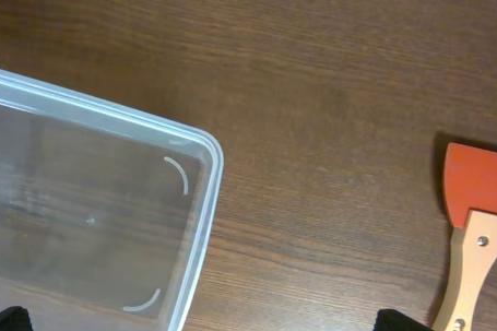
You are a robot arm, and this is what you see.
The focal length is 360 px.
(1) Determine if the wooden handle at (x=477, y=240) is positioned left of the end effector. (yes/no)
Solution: no
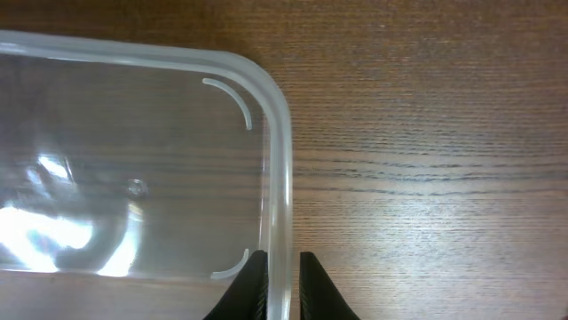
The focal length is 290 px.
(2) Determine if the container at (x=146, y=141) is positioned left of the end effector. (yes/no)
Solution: yes
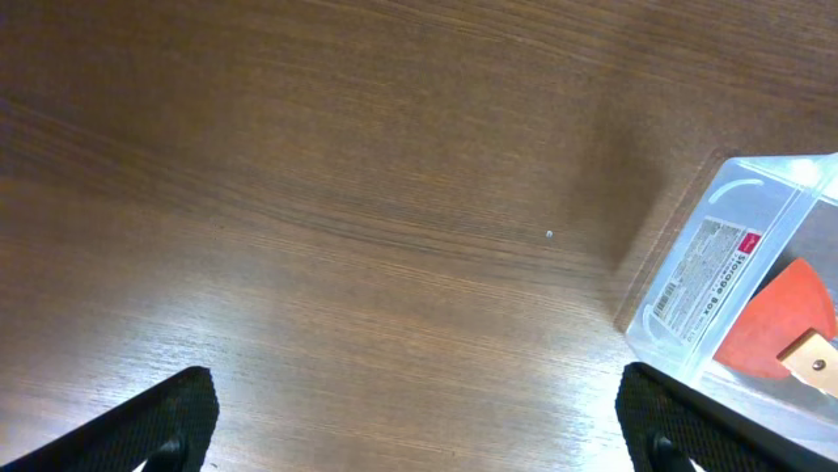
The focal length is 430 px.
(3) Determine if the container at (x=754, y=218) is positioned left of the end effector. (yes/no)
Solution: no
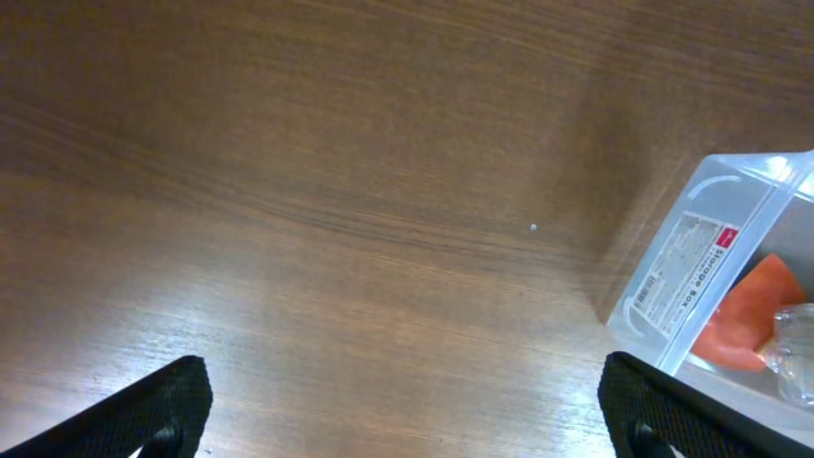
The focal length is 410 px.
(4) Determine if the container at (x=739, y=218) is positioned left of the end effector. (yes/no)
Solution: no
